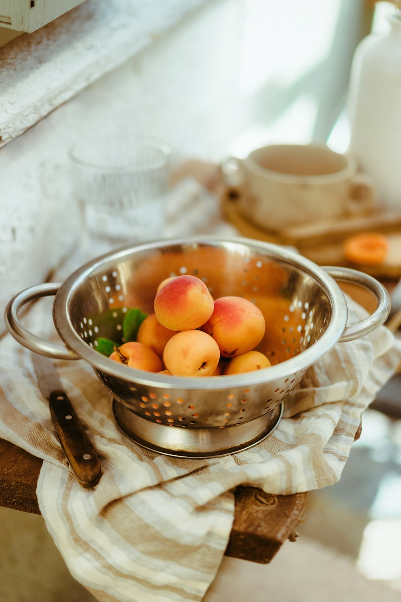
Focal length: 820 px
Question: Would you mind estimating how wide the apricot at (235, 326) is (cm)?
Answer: 4.4

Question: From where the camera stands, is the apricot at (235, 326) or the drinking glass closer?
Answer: apricot

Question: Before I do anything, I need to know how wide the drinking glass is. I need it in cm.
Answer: 9.3

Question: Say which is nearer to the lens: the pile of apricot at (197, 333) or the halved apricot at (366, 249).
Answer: pile of apricot

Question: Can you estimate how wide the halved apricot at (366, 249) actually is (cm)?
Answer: 4.8

